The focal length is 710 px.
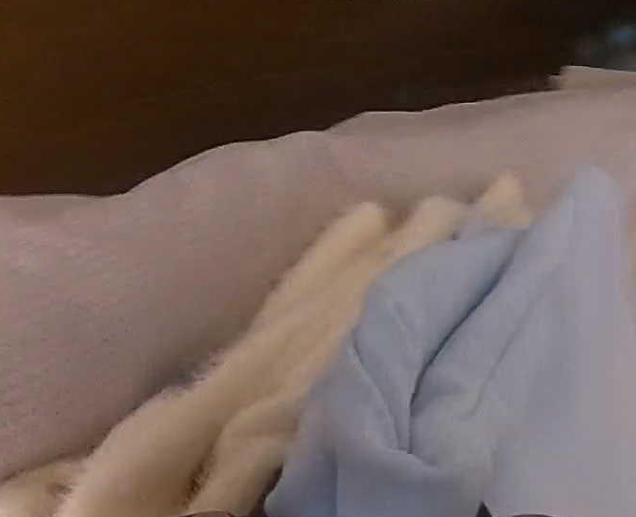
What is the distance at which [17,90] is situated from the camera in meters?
0.89

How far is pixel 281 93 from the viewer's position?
1.24 m

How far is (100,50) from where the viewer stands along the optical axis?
1.00 metres

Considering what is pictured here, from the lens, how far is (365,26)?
1.47 metres

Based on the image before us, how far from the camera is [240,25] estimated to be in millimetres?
1216

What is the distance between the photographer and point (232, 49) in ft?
3.89

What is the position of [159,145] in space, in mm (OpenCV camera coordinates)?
(-234, -168, 1034)

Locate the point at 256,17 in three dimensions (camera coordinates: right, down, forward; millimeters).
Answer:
(-115, -439, 1252)

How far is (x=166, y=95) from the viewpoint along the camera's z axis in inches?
41.90

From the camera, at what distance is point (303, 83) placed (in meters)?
1.29

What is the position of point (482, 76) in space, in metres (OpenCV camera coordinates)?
(0.415, -0.472, 1.770)

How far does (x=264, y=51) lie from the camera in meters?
1.24
